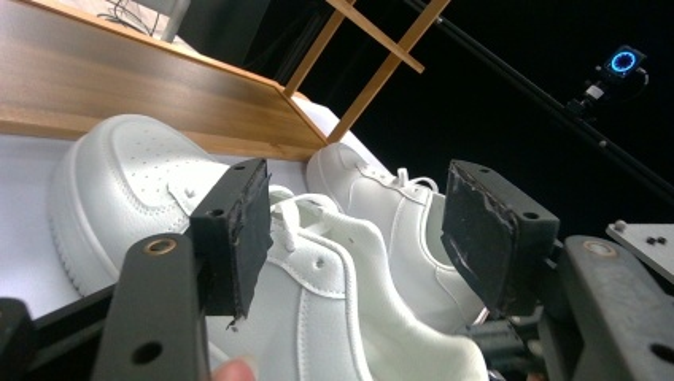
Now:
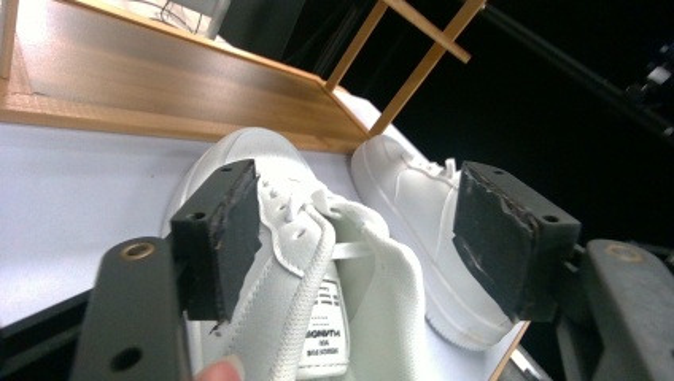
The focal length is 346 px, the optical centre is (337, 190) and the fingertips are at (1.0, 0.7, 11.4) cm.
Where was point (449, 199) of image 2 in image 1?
[400, 207]
